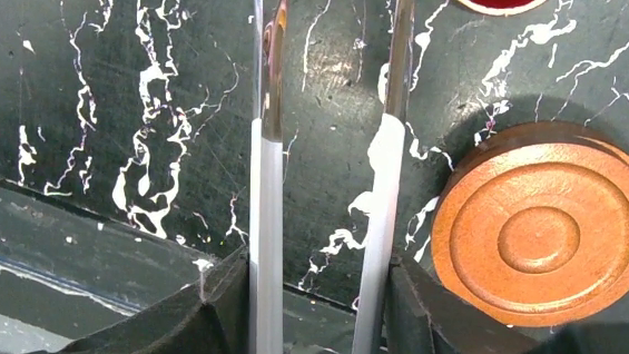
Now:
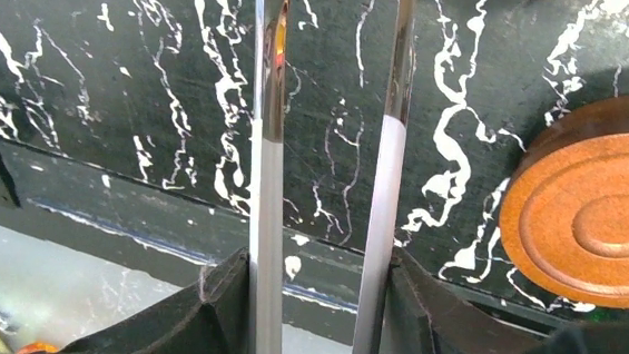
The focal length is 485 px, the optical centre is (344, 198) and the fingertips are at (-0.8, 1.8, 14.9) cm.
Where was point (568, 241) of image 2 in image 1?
[492, 254]
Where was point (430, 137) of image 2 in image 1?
[365, 150]
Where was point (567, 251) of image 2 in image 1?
[490, 265]
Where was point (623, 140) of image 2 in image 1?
[552, 150]
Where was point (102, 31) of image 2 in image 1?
out of view
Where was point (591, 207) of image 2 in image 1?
[516, 220]
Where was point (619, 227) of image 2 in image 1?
[537, 242]
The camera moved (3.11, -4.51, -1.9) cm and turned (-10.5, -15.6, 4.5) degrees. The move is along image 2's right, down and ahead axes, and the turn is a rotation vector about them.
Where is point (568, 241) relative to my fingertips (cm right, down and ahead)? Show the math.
Same point in image 1: (492, 254)
Lens distortion: small
With the camera's turn undone = (492, 254) rotated by (10.5, 15.6, -4.5) degrees = (654, 147)
Shift in y = 147 - 241 = -94 px
Pixels from centre = 147 - 198 = -51 px
Depth = (focal length * move down - pixels from centre * move ahead) / shift = (485 * (-4.51) - (-51) * (-1.9)) / (-94) = (-2187.35 - 96.9) / (-94) = -2284.25 / (-94) = 24.3 cm
Right of the camera = (x - centre x) * depth / focal length = (568 - 344) * 24.3 / 485 = 11.2 cm
Down from the camera = (y - centre y) * depth / focal length = (241 - 198) * 24.3 / 485 = 2.2 cm
From the fingertips = (right, down, depth) - fingertips = (11.2, 2.2, 24.3) - (-0.8, 1.8, 14.9) = (12.0, 0.4, 9.4) cm
Between the fingers? no
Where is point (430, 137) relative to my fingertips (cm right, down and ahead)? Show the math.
Same point in image 1: (365, 150)
Lens distortion: small
With the camera's turn undone = (365, 150) rotated by (10.5, 15.6, -4.5) degrees = (498, 45)
Shift in y = 45 - 137 = -92 px
Pixels from centre = 45 - 198 = -153 px
Depth = (focal length * move down - pixels from centre * move ahead) / shift = (485 * (-4.51) - (-153) * (-1.9)) / (-92) = (-2187.35 - 290.7) / (-92) = -2478.05 / (-92) = 26.9 cm
Right of the camera = (x - centre x) * depth / focal length = (430 - 344) * 26.9 / 485 = 4.8 cm
Down from the camera = (y - centre y) * depth / focal length = (137 - 198) * 26.9 / 485 = -3.4 cm
From the fingertips = (right, down, depth) - fingertips = (4.8, -3.4, 26.9) - (-0.8, 1.8, 14.9) = (5.6, -5.2, 12.0) cm
Between the fingers? no
